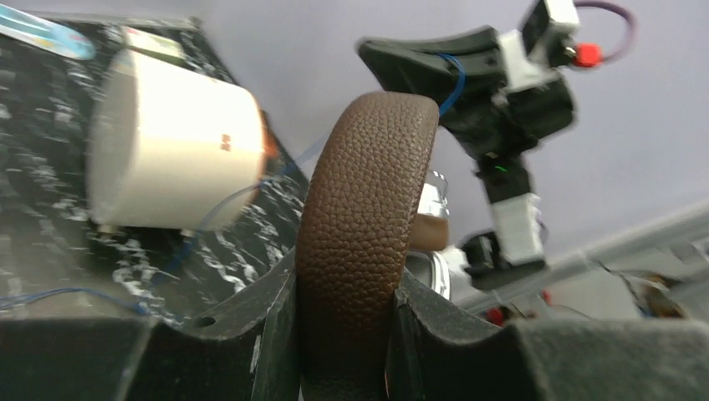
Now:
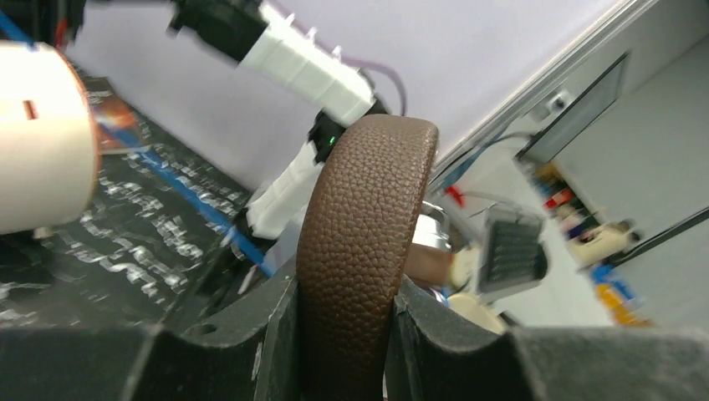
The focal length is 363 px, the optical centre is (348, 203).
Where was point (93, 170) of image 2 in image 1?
[247, 197]
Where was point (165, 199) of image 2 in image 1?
[280, 227]
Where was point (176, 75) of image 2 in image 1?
[321, 122]
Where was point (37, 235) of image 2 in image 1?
[183, 232]
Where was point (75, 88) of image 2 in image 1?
[258, 130]
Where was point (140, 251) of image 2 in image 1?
[250, 268]
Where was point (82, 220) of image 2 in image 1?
[216, 228]
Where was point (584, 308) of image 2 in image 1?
out of view
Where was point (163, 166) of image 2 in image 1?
[285, 196]
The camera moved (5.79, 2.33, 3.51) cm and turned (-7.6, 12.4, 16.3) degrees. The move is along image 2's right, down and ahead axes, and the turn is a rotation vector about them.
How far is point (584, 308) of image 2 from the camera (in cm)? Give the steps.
Match in image 1: out of view, so can't triangulate
Depth ≈ 232.5 cm
